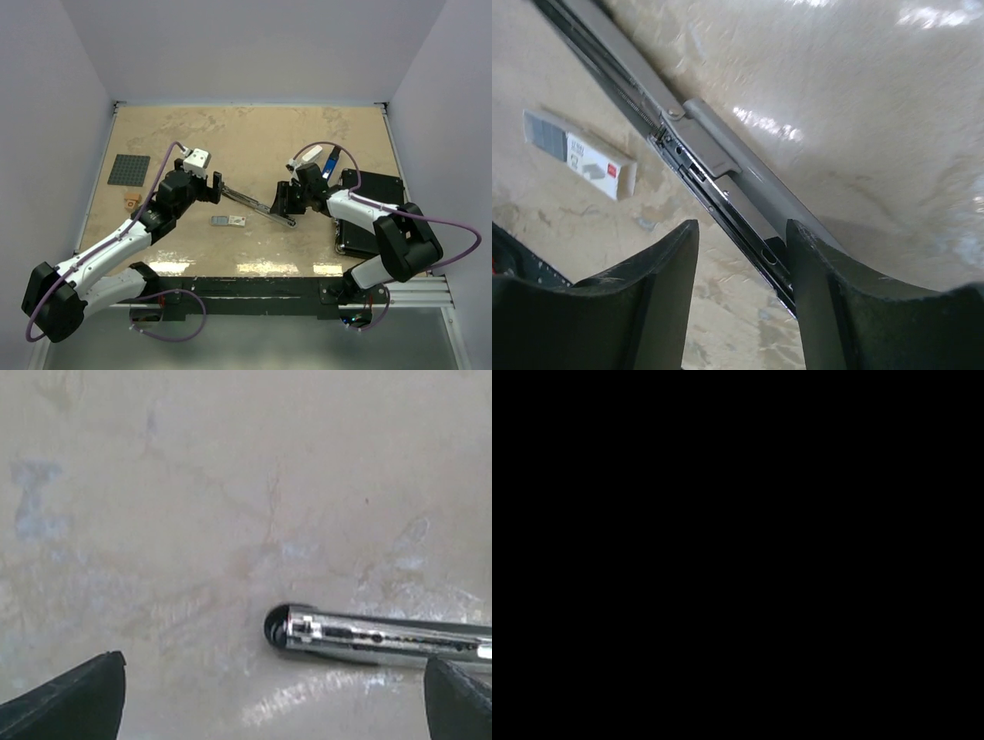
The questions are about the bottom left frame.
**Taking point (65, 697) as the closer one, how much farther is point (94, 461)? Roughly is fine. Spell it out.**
twenty-six centimetres

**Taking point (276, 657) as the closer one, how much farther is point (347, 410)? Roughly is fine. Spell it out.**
seven centimetres

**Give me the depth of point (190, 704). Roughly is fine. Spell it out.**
thirty-one centimetres

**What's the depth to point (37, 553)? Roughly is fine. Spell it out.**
thirty-four centimetres

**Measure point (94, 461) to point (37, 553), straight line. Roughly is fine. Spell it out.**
seven centimetres

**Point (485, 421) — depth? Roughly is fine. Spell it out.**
thirty-seven centimetres

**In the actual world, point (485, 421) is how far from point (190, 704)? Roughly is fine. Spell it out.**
twenty-eight centimetres

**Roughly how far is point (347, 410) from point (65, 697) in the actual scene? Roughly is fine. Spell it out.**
thirty-two centimetres

